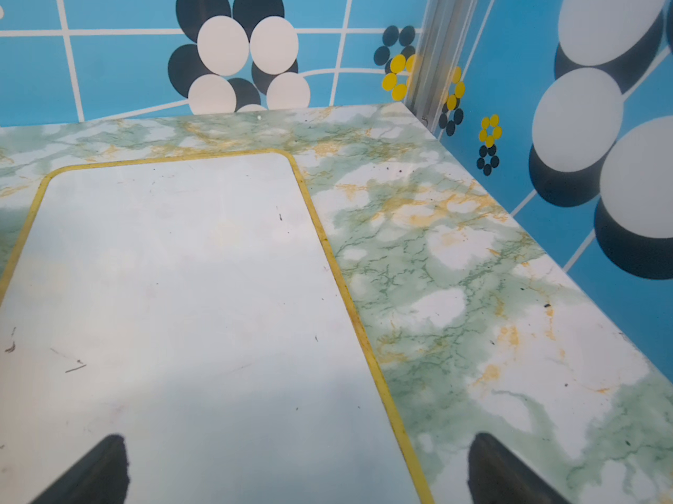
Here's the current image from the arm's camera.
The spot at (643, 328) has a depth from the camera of 0.30 m.
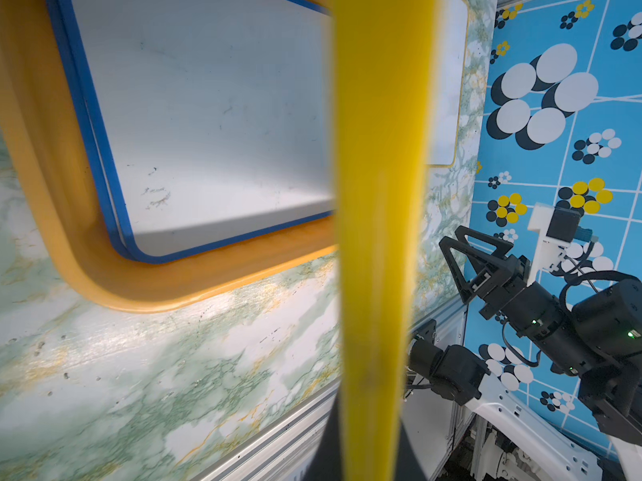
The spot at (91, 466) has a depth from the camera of 0.26 m.
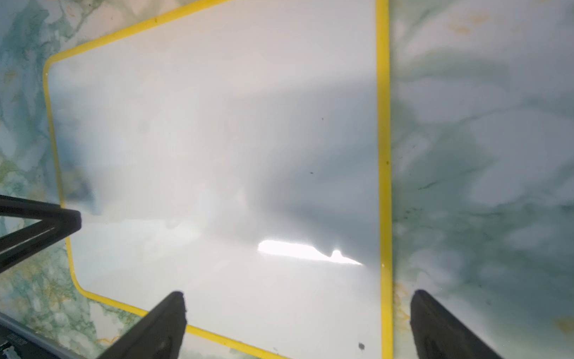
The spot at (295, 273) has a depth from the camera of 0.14 m.
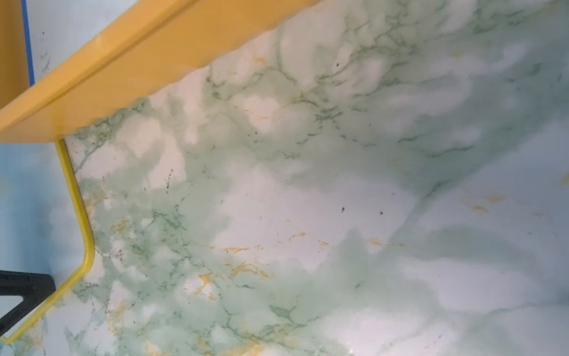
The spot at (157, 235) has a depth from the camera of 0.22 m.
